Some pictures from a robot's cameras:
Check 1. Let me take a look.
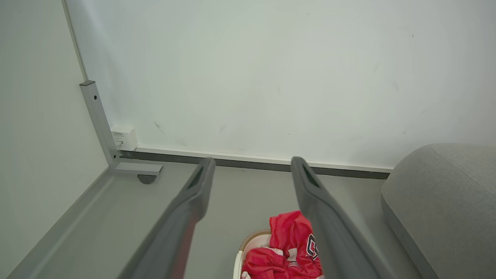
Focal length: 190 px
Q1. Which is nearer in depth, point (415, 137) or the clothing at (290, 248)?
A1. The clothing at (290, 248)

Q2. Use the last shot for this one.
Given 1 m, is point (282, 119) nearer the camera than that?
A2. Yep

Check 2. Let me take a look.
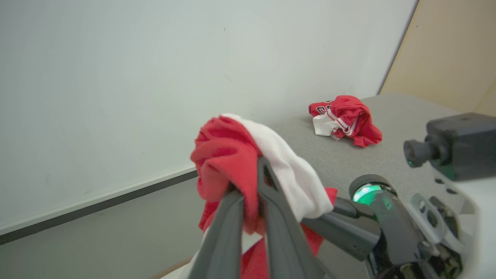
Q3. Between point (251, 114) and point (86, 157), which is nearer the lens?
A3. Point (86, 157)

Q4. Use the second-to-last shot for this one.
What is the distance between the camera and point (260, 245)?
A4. 0.460 m

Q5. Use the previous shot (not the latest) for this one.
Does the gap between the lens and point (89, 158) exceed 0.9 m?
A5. Nope

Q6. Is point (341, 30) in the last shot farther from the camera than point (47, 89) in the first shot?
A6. Yep

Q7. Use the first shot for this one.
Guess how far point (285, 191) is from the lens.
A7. 0.780 m

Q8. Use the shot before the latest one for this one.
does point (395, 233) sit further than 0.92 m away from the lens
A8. Nope

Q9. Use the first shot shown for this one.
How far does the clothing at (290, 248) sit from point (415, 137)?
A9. 0.743 m

